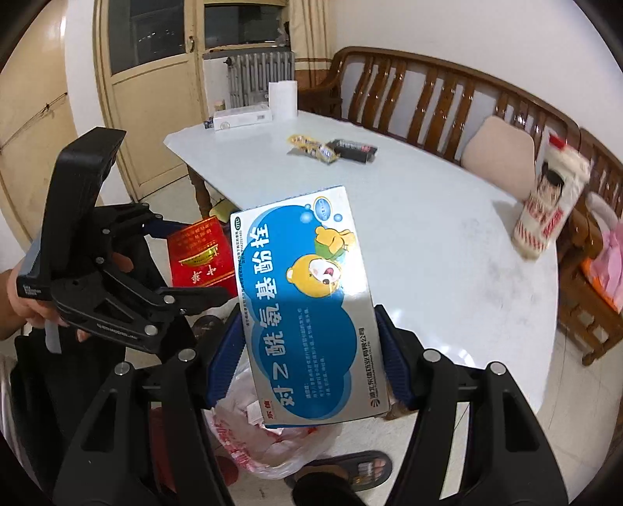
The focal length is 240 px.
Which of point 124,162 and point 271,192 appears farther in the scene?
point 124,162

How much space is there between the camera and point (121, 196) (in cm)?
107.0

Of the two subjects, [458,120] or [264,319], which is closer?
[264,319]

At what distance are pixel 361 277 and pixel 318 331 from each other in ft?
0.095

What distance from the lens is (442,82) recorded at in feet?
3.290

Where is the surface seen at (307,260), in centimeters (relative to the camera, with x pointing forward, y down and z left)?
(10.5, 0.4, 0.2)

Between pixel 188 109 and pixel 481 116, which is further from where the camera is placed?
pixel 188 109

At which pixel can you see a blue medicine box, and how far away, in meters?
[308, 308], 0.100 meters

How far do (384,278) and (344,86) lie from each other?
172.4 centimetres

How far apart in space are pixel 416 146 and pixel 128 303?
4.837 feet

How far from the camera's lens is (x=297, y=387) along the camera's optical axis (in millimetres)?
91

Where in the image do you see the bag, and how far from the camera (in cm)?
(269, 444), 41.4 cm

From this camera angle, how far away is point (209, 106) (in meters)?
1.270

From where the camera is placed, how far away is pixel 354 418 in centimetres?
8.5

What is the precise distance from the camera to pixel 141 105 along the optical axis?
97.9 cm

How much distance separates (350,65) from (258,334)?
74.07 inches

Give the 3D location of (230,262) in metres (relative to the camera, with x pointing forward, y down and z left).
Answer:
(0.176, 0.009, 0.062)

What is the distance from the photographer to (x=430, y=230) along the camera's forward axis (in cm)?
31.1

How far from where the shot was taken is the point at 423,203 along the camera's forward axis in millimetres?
359
